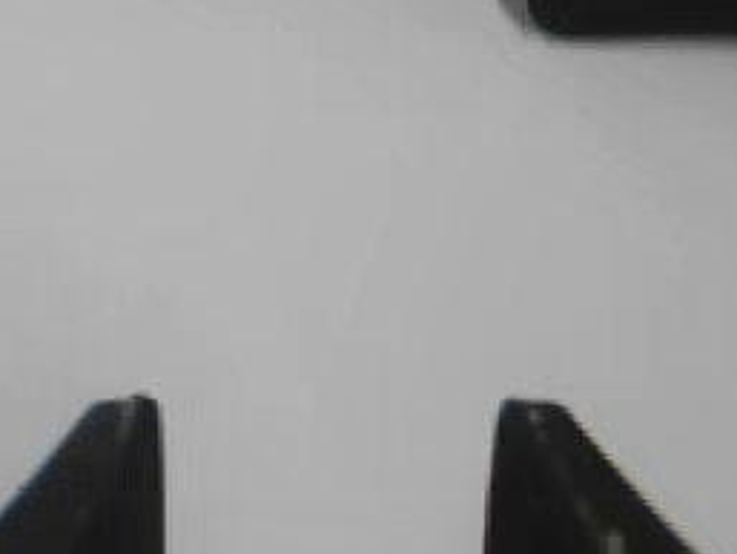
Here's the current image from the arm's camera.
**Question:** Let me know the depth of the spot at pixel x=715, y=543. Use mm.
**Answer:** Approximately 329 millimeters.

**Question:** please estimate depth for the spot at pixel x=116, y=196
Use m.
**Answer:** Depth: 0.360 meters.

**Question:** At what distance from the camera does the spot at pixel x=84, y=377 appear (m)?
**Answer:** It's roughly 0.336 meters from the lens.

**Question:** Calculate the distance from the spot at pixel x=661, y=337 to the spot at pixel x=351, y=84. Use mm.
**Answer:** Somewhere around 106 millimeters.

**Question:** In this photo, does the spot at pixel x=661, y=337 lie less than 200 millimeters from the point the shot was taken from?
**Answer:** No.

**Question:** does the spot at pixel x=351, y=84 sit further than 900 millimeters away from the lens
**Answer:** No.

